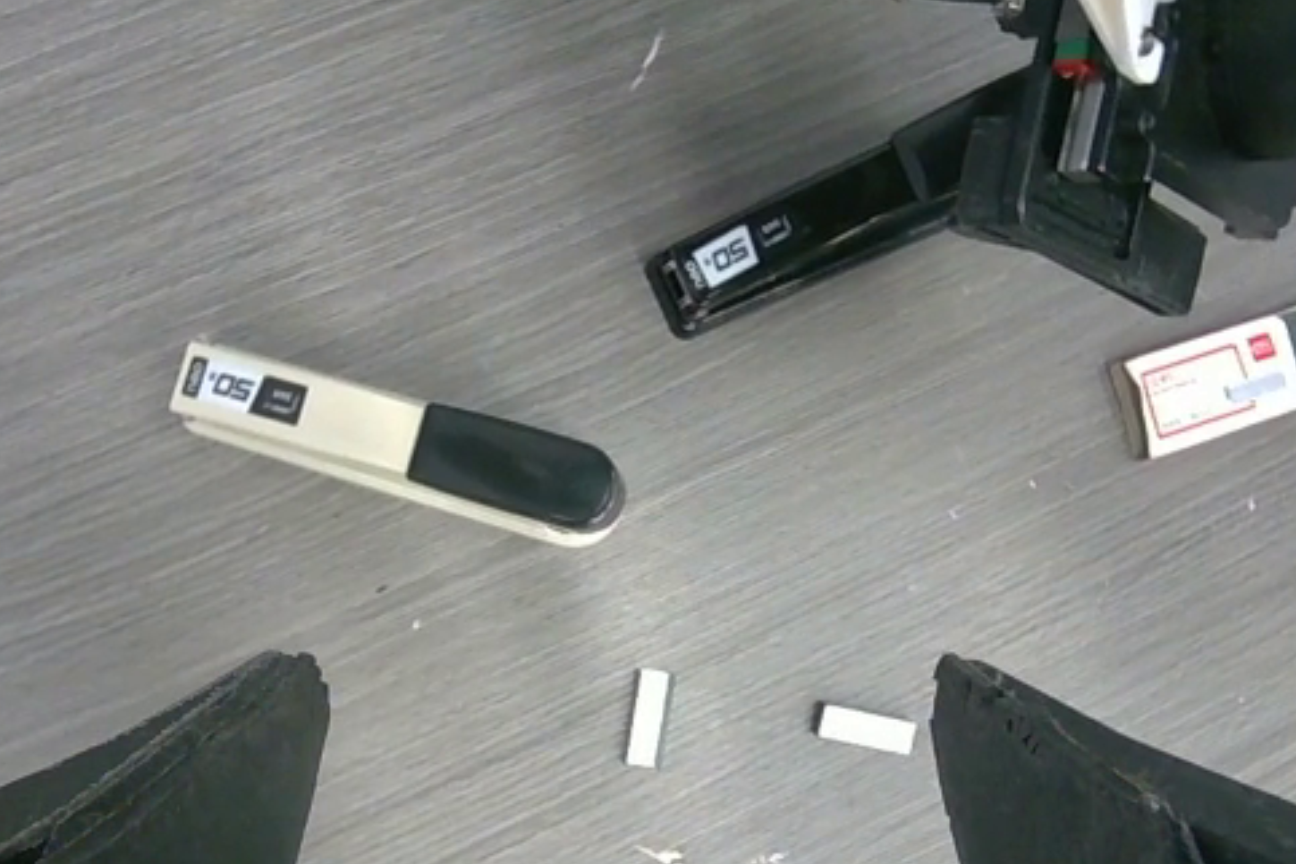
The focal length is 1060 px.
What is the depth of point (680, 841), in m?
0.39
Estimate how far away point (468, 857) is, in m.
0.38
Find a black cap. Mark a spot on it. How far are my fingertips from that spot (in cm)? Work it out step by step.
Where the fingertips would meet: at (622, 671), depth ~ 14.9 cm
Black cap: at (516, 470), depth ~ 32.1 cm
Ahead = object depth - fingertip depth = 32.1 - 14.9 = 17.2 cm
Right of the fingertips ~ -3.6 cm
Down from the fingertips ~ -4.0 cm
Distance = sqrt(ahead**2 + right**2 + down**2) = sqrt(17.2**2 + (-3.6)**2 + (-4.0)**2) = 18.0 cm
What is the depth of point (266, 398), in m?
0.33
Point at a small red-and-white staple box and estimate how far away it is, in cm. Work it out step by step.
Position in the image: (1270, 371)
Edge pixels: (1261, 321), (1291, 412)
Size in pixels = sqrt((1291 - 1261)**2 + (412 - 321)**2) = 96 px
Actual size ~ 3.8 cm
Depth = focal length * actual size / size in pixels = 1060 * 3.8 / 96 = 42.0 cm
